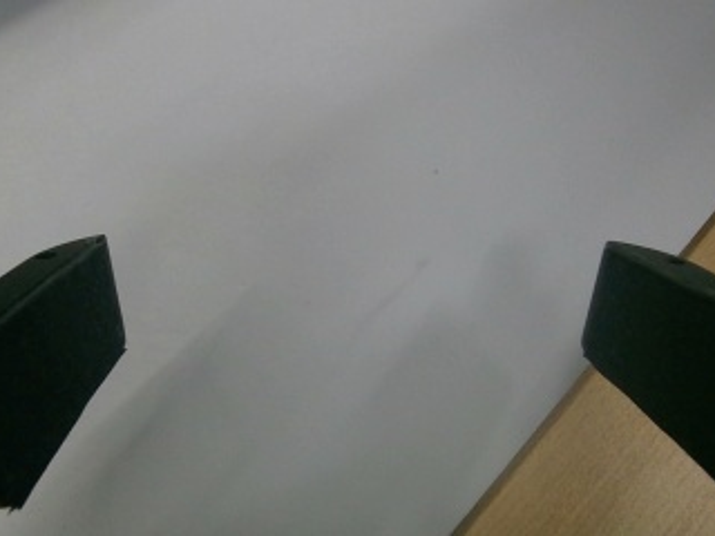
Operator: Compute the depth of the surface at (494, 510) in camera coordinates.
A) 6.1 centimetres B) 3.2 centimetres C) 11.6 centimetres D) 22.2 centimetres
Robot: C) 11.6 centimetres
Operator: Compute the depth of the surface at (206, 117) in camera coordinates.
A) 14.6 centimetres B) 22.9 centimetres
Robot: A) 14.6 centimetres
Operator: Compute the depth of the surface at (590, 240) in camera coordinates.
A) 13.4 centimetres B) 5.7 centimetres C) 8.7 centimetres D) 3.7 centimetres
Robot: A) 13.4 centimetres
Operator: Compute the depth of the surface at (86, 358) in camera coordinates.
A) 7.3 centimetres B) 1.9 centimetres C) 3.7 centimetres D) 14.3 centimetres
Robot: A) 7.3 centimetres
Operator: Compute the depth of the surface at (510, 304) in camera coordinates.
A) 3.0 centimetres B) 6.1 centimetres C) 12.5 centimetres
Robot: C) 12.5 centimetres
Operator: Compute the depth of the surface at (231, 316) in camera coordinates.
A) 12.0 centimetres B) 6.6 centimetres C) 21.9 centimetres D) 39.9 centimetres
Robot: A) 12.0 centimetres
